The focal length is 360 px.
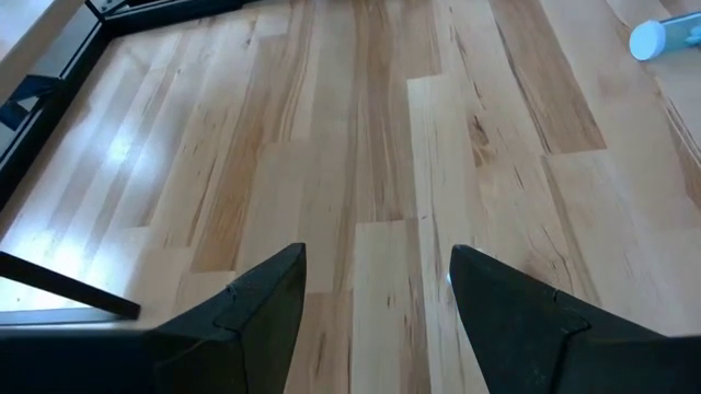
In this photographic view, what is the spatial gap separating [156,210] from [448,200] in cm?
24.1

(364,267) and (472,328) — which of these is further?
(364,267)

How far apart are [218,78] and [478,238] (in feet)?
1.054

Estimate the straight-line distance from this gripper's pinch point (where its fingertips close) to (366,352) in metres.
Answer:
0.118

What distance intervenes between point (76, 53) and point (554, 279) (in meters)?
0.581

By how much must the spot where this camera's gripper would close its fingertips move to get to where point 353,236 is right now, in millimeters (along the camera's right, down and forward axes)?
(-10, 7, 138)

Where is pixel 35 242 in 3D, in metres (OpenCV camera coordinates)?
(-0.283, 0.038, 0.313)

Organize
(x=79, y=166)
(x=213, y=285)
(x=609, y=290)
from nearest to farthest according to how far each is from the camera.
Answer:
(x=609, y=290) < (x=213, y=285) < (x=79, y=166)

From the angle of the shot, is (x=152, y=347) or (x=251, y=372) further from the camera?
(x=251, y=372)

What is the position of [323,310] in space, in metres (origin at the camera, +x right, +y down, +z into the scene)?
(-0.018, 0.070, 0.224)

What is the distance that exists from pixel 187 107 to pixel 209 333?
1.208 ft

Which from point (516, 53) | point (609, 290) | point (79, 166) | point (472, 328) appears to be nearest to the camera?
point (472, 328)

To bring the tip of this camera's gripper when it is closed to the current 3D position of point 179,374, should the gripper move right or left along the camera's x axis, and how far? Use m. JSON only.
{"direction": "left", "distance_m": 0.029}

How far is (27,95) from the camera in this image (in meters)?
0.411

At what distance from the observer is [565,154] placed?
0.800ft

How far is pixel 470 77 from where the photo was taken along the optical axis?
0.304 m

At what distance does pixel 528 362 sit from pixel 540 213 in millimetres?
179

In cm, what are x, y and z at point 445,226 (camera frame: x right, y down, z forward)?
(6.1, 1.7, 23.6)

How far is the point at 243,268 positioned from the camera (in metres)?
0.252

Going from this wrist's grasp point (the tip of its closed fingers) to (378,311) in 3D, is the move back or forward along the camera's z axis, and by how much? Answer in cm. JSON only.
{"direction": "forward", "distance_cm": 10.6}

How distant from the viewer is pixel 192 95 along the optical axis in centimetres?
38.1

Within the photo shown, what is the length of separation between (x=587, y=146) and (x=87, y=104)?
51.7 centimetres

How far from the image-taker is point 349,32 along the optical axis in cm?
37.9

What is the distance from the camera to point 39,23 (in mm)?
205

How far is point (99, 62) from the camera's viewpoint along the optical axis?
46.8 centimetres

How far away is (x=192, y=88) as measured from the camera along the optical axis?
0.389 meters

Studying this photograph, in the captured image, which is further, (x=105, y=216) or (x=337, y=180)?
(x=105, y=216)
